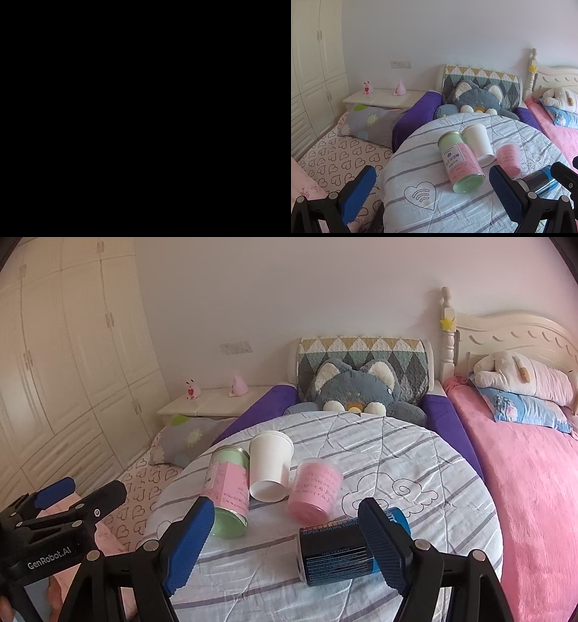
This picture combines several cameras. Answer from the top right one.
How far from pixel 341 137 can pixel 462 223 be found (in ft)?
4.095

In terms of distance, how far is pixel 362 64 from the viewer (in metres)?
1.479

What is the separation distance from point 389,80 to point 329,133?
89.3 centimetres

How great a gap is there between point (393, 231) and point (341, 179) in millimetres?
744

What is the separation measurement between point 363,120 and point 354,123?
108mm

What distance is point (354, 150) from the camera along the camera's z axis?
2.966 feet

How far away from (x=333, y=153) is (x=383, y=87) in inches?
38.24

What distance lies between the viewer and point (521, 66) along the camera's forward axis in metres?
1.021

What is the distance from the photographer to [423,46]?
3.986 ft

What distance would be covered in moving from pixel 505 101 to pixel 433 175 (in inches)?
37.65

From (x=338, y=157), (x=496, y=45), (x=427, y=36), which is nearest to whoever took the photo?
(x=338, y=157)

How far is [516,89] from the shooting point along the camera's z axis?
985mm

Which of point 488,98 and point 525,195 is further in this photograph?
point 488,98

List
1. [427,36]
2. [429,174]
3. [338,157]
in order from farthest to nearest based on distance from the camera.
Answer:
[427,36] > [338,157] > [429,174]

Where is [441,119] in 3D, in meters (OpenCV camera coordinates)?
(0.026, 0.010, 0.491)

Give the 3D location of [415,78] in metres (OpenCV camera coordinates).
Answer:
(-0.202, -0.403, 1.396)

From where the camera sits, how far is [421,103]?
36.70 inches

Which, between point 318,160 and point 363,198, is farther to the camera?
point 318,160

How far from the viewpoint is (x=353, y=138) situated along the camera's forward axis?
1.020 metres

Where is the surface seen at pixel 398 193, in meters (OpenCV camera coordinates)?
(-0.071, 0.154, 0.236)

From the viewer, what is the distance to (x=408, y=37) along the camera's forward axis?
3.947 ft

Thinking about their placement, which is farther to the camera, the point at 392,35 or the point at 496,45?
the point at 392,35

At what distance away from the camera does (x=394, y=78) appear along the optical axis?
145.9 cm
